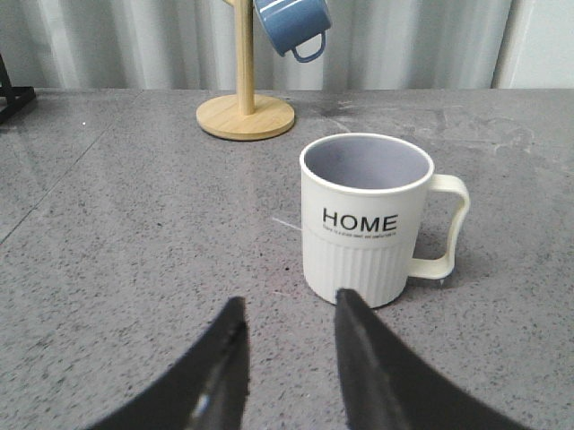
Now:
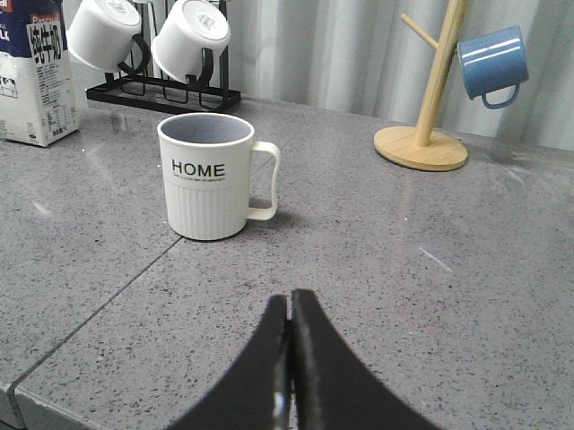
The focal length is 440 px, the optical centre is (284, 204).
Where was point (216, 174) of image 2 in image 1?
out of view
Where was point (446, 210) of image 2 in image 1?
[278, 180]
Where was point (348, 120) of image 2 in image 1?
[168, 98]
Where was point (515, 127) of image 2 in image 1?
[339, 75]
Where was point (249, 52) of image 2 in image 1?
[39, 38]
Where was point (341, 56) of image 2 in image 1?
[144, 27]
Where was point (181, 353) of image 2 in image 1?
out of view
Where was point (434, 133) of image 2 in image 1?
[259, 96]
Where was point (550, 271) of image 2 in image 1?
hidden
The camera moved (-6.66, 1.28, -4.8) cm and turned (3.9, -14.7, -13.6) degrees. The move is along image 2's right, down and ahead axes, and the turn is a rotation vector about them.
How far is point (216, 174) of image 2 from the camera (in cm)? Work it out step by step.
Same point in image 1: out of view, so can't triangulate
Estimated depth ≈ 36.6 cm
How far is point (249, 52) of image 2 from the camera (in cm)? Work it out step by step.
Same point in image 1: (39, 38)
Lens distortion: small
Corrected for the turn = (39, 38) rotated by (-3.9, 14.7, 13.6) degrees = (210, 50)
Shift in x = 210 − 249 = -39 px
Pixels from centre = 210 − 284 = -74 px
Depth = (focal length × move right − pixels from centre × move ahead) ÷ shift = (440 × (-6.66) − (-74) × (-4.8)) ÷ (-39) = (-2930.4 − 355.2) ÷ (-39) = -3285.6 ÷ (-39) = 84.2 cm
